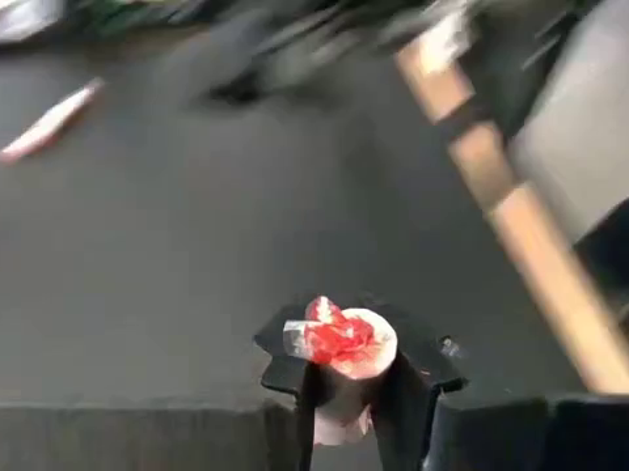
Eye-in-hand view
Depth estimate for pixel (419, 173), please. Reply in plain English.
Answer: The depth is 34 cm.
Depth estimate for pixel (612, 63), please. Reply in plain English.
Answer: The depth is 197 cm.
Depth estimate for pixel (55, 130), please. Reply in plain English.
Answer: The depth is 36 cm.
Depth estimate for pixel (468, 114), please. Reply in plain English.
Answer: The depth is 38 cm.
Depth estimate for pixel (42, 136), please. Reply in plain English.
Answer: The depth is 35 cm.
